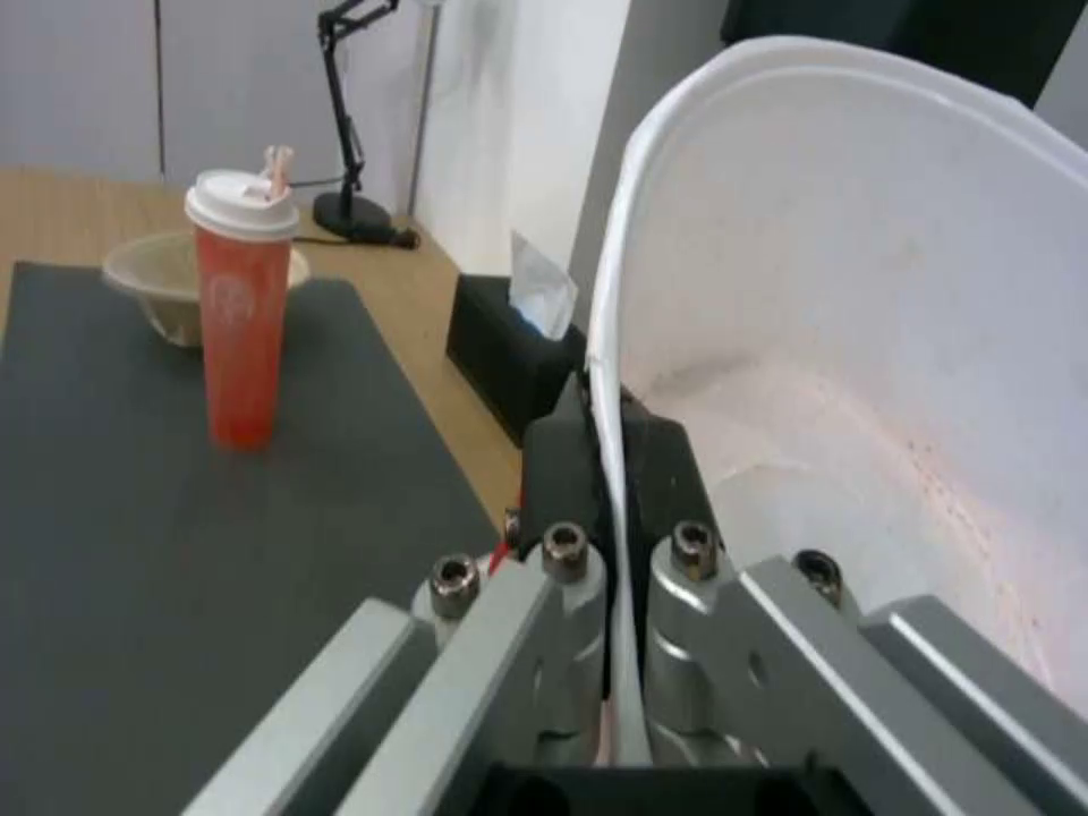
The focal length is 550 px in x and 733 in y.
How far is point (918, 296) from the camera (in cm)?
20.1
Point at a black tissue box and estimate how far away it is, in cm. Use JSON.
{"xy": [516, 366], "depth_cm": 70.9}
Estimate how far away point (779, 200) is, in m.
0.192
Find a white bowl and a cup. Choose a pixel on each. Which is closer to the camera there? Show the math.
White bowl: at (153, 268), depth ≈ 64.7 cm
Cup: at (244, 228), depth ≈ 46.2 cm
Compare the depths: 46.2 < 64.7
Closer: cup
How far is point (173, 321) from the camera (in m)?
0.607
